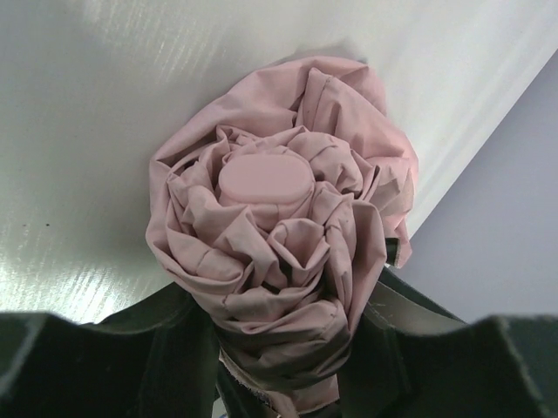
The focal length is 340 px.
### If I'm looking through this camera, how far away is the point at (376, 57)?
159 mm

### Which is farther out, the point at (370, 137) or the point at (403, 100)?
The point at (403, 100)

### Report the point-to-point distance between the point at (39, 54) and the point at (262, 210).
58 mm

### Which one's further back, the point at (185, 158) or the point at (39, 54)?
The point at (185, 158)

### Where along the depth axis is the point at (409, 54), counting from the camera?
181 mm

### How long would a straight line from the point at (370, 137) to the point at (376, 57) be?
56 mm

